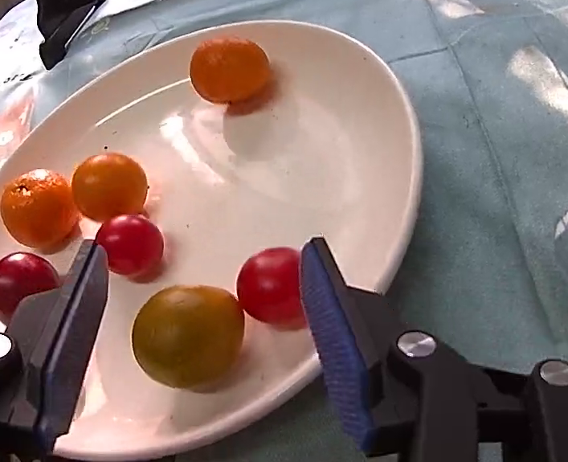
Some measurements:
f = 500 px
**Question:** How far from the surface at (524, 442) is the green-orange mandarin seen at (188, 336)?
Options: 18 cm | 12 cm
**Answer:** 12 cm

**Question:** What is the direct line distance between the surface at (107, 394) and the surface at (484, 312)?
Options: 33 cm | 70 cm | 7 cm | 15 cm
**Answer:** 15 cm

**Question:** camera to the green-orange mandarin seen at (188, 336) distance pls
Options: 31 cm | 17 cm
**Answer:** 17 cm

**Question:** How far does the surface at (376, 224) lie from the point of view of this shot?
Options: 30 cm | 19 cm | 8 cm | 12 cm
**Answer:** 19 cm

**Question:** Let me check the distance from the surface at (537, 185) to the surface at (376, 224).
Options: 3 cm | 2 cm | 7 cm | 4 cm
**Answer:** 7 cm

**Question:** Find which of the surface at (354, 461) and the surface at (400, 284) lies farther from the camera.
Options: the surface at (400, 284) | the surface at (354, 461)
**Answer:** the surface at (400, 284)

